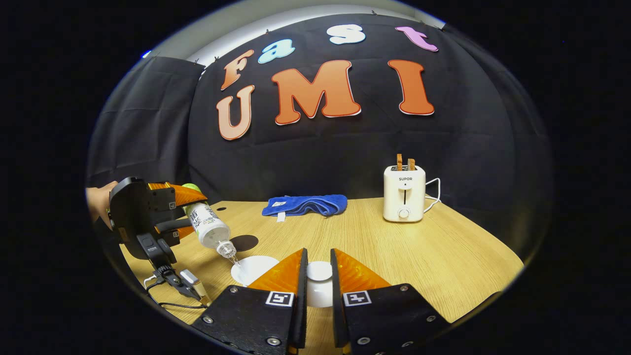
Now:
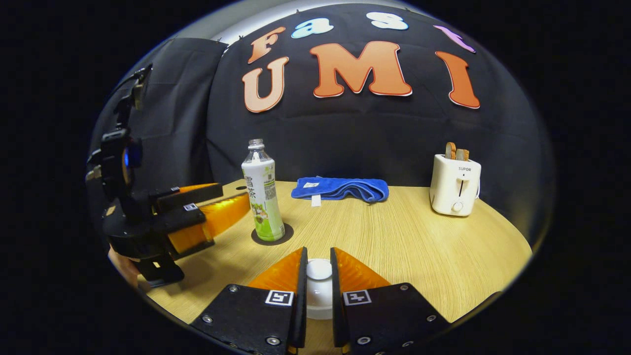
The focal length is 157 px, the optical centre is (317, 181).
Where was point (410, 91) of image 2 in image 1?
[359, 110]
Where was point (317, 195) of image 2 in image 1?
[282, 212]
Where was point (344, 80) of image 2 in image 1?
[300, 106]
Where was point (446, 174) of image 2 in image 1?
[388, 186]
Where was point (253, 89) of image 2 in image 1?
[226, 117]
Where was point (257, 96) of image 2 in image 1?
[229, 124]
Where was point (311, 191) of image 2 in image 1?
[278, 209]
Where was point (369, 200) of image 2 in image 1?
[325, 214]
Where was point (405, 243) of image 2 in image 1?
[347, 249]
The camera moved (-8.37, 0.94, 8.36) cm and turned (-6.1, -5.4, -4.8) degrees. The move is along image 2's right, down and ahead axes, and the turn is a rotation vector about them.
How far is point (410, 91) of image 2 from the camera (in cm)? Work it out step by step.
Same point in image 1: (359, 110)
Lens distortion: too large to triangulate
Estimated depth ≈ 38.7 cm
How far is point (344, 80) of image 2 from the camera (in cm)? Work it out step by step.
Same point in image 1: (300, 106)
Lens distortion: too large to triangulate
Estimated depth ≈ 46.7 cm
